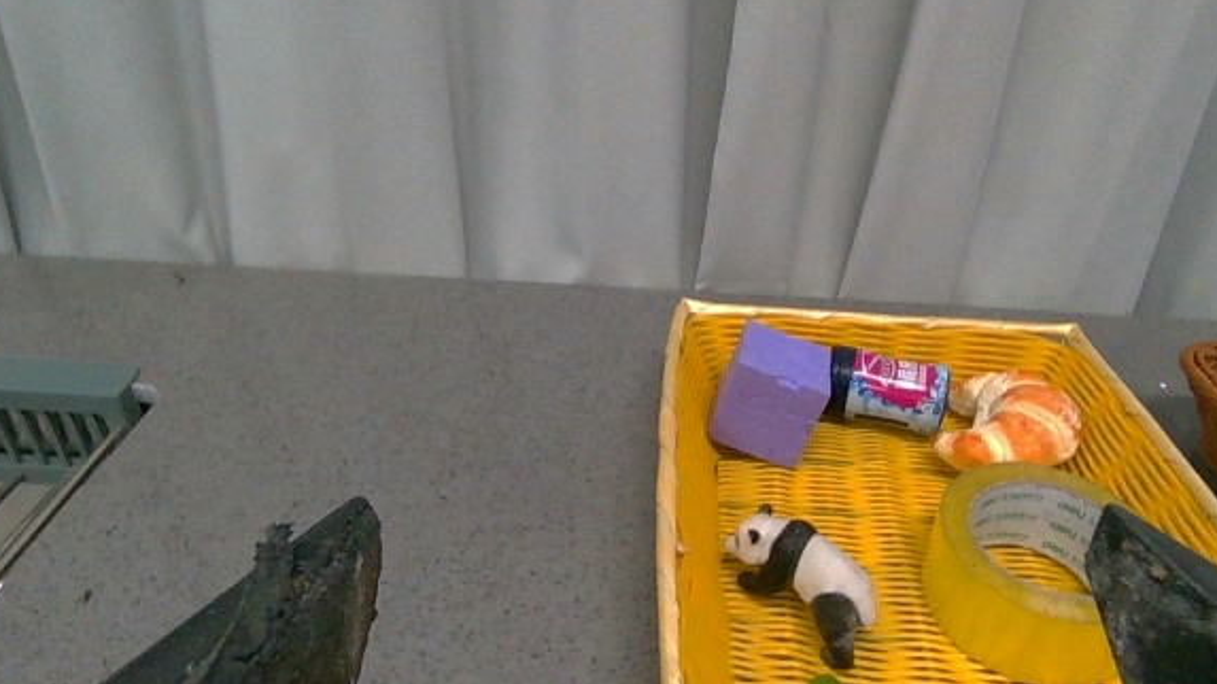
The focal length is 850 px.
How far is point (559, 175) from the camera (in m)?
0.691
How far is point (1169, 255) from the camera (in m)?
0.742
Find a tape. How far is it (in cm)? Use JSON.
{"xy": [1035, 634], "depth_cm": 39.2}
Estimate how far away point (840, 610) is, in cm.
39.9
